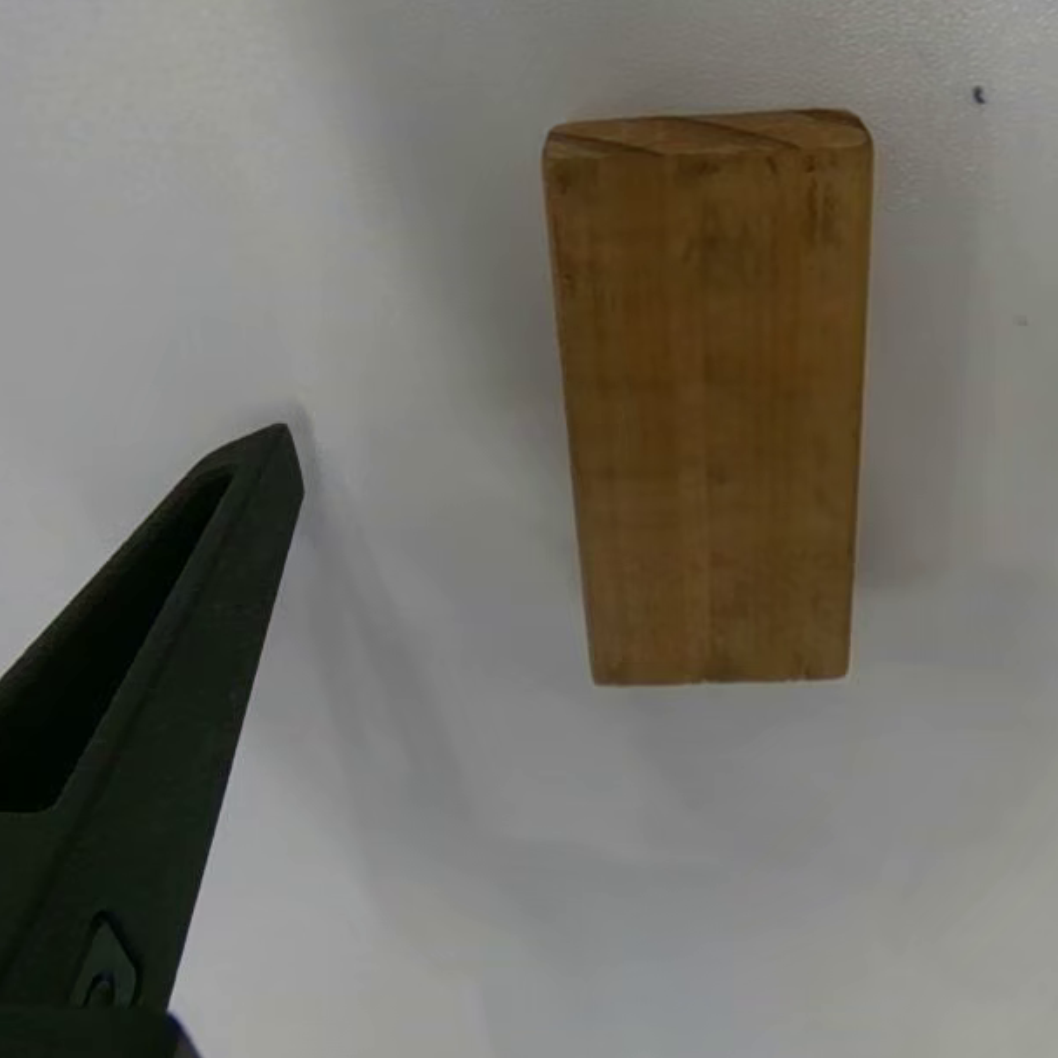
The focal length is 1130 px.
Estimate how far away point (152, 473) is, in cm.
18.8
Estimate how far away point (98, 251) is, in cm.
17.0
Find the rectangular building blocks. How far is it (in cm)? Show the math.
Location: (706, 396)
Endpoints: (566, 404), (863, 392)
Apparent size = sqrt((863 - 566)^2 + (404 - 392)^2) = 297 px
Real size: about 3.9 cm
Depth = focal length * real size / apparent size = 1130 * 3.9 / 297 = 14.8 cm
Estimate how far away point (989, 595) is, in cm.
20.0
